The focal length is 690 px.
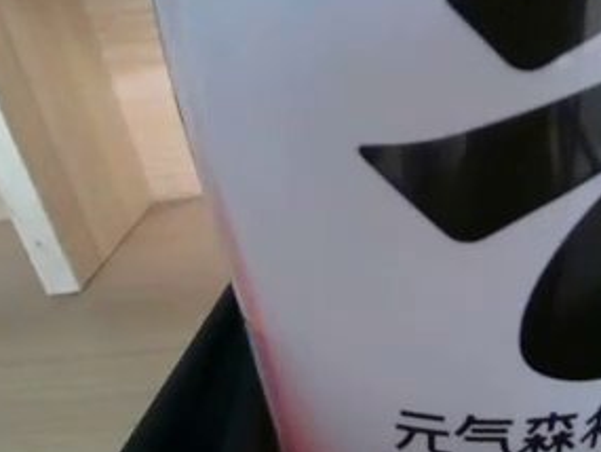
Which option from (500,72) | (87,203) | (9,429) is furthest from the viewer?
(87,203)

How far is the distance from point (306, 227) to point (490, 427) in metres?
0.03

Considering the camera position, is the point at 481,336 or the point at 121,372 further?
the point at 121,372

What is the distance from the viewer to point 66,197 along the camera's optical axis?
0.35 m

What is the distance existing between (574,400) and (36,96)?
0.32 meters

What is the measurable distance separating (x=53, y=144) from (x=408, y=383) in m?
0.31

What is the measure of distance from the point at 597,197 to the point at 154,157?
14.84 inches

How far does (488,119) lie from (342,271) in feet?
0.06

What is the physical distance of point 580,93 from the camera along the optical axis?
48mm

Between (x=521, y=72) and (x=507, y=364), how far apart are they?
0.03m

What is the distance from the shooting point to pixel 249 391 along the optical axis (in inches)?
3.57

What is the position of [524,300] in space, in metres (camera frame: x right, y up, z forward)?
(0.020, -0.006, 0.058)

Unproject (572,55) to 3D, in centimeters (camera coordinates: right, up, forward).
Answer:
(1.9, 1.2, 4.7)

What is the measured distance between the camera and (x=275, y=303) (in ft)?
0.22

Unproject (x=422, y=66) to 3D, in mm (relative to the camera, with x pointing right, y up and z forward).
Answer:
(9, 11, 49)

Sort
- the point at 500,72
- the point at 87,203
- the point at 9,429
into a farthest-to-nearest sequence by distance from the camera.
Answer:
the point at 87,203 > the point at 9,429 > the point at 500,72

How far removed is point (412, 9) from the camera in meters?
0.05

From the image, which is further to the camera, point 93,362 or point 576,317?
point 93,362

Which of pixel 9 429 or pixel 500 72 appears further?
pixel 9 429

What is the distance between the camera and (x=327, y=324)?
0.212 ft

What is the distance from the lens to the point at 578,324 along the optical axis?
0.194ft

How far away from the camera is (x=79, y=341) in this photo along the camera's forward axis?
305 mm

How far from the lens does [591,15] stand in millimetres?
45
